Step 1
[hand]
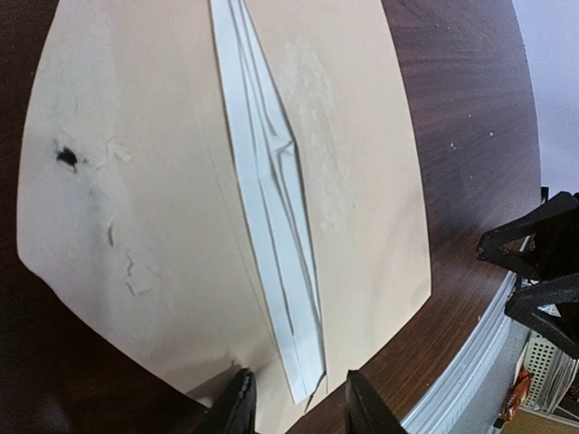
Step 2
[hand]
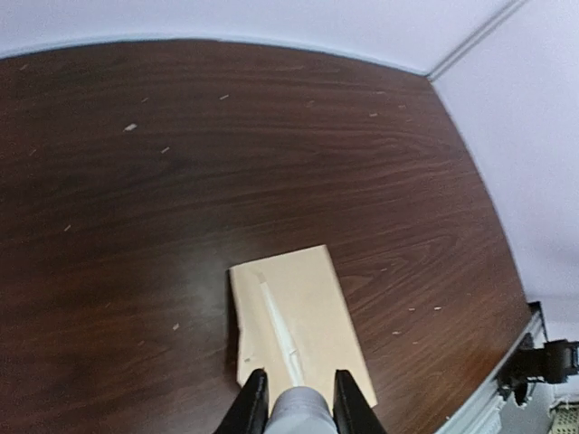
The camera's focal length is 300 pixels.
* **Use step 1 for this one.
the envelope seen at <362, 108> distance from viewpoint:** 12 centimetres
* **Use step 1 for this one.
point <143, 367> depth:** 8 centimetres
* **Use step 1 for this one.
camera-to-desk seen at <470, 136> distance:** 21 centimetres
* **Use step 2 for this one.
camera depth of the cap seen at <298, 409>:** 8 centimetres
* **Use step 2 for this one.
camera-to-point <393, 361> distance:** 37 centimetres
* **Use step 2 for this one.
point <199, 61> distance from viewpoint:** 40 centimetres
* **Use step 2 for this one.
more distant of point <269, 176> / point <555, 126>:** point <555, 126>
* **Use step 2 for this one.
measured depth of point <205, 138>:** 36 centimetres
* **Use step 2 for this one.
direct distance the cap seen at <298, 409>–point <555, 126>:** 80 centimetres
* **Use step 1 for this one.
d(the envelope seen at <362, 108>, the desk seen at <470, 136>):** 14 centimetres
